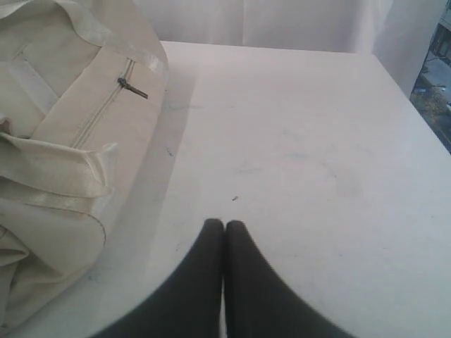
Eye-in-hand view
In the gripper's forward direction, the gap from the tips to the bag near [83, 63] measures 11.4 in.
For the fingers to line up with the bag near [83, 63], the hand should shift 5.9 in to the left.
